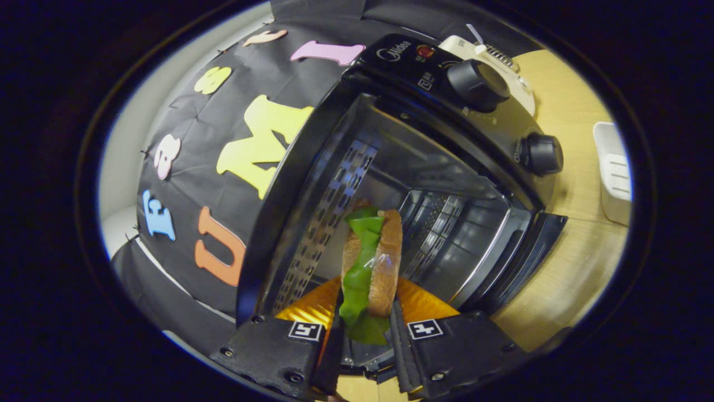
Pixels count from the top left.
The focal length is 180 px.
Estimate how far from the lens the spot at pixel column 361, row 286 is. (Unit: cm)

Roughly 9.3 centimetres

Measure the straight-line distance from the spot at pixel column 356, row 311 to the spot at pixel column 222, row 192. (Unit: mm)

Roughly 666 millimetres

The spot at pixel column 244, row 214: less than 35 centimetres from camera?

Nope

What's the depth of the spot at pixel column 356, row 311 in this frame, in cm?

Roughly 8.4 centimetres

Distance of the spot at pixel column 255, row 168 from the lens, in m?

Roughly 0.509 metres

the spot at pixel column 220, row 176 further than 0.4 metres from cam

Yep

